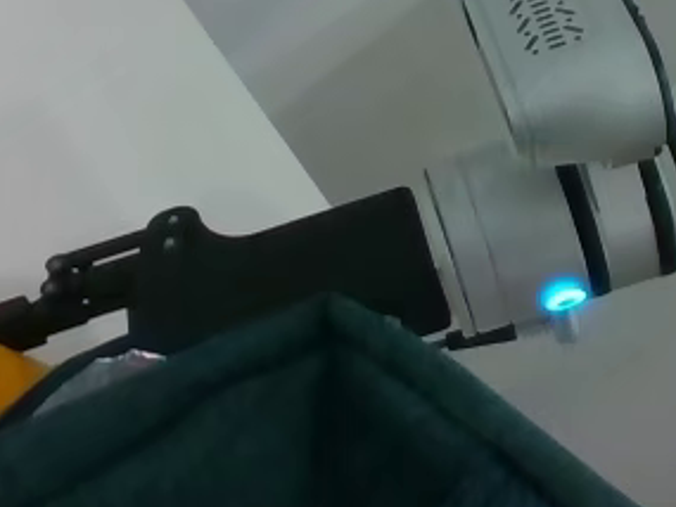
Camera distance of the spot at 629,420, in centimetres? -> Approx. 163.6 cm.
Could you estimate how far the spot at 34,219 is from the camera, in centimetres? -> Approx. 58.9 cm.
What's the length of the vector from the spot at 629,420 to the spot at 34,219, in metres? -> Approx. 1.158 m.
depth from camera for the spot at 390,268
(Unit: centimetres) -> Approx. 43.5 cm.
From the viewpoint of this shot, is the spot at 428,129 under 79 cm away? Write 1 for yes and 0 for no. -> 0
